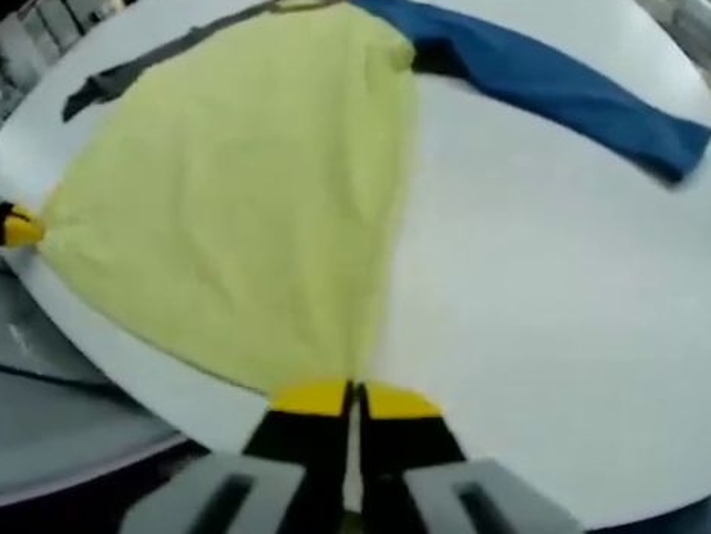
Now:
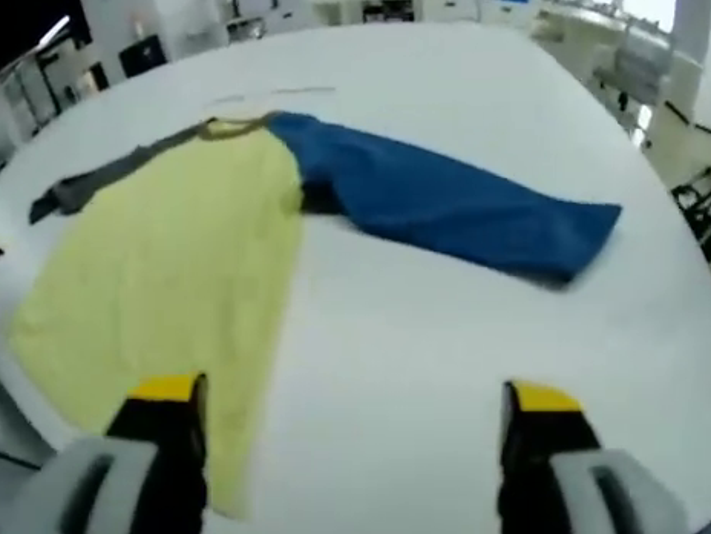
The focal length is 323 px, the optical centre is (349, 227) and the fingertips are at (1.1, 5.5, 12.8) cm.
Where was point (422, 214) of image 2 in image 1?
[543, 87]
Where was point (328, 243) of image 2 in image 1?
[448, 102]
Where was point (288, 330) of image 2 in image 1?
[419, 182]
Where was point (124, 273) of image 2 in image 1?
[188, 145]
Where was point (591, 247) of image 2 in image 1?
[693, 156]
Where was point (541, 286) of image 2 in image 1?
[656, 179]
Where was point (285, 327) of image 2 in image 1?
[415, 179]
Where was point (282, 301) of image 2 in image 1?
[406, 155]
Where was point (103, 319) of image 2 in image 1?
[160, 193]
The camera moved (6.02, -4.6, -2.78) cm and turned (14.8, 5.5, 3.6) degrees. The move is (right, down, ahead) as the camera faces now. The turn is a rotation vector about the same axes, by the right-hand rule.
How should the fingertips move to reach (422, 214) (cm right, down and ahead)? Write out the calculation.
Same point in image 1: (543, 87)
Lens distortion: too large to triangulate
Depth by eye: about 25.4 cm
Right of the camera: about 5.9 cm
Down from the camera: about -1.1 cm
From the fingertips = (right, down, depth) - fingertips = (5.9, -1.1, 25.4) - (1.1, 5.5, 12.8) = (4.8, -6.6, 12.6) cm
Between the fingers? no
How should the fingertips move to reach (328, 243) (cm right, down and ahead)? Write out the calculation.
Same point in image 1: (448, 102)
Lens distortion: too large to triangulate
Depth by eye: about 24.0 cm
Right of the camera = (x - centre x) * depth / focal length = (328 - 349) * 24.0 / 323 = -1.6 cm
Down from the camera = (y - centre y) * depth / focal length = (243 - 227) * 24.0 / 323 = 1.2 cm
From the fingertips = (right, down, depth) - fingertips = (-1.6, 1.2, 24.0) - (1.1, 5.5, 12.8) = (-2.7, -4.3, 11.2) cm
Between the fingers? no
